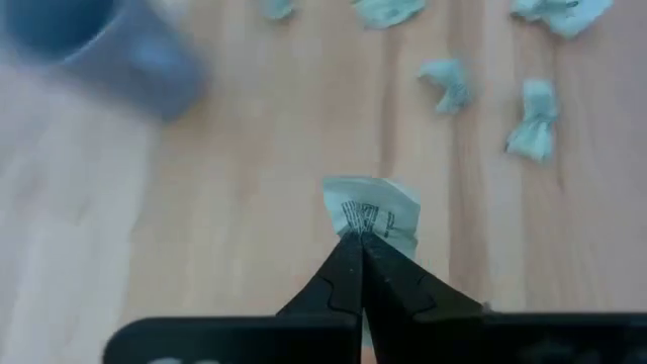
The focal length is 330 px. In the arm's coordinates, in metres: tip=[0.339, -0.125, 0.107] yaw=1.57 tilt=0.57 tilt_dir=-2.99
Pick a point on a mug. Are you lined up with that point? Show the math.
Mug: pixel (104, 40)
Where the gripper would land: (359, 250)
Gap right in the picture ≈ -0.135 m
Gap up in the picture ≈ 0.111 m
Picture right, in the arm's axes = (cos(yaw), sin(yaw)) = (cos(1.57), sin(1.57)) = (0.001, 1.000)
Picture up, in the arm's axes = (-sin(yaw), cos(yaw)) = (-1.000, 0.001)
Move = gap right · picture right + gap up · picture up = -0.135 · (0.001, 1.000) + 0.111 · (-1.000, 0.001) = (-0.111, -0.135) m
New position = tip + move = (0.339, -0.125) + (-0.111, -0.135) = (0.228, -0.260) m
Distance to move = √((-0.111)² + (-0.135)²) = 0.175 m
Lined up (within 0.02 m)? 0.175 ≥ 0.02, so no
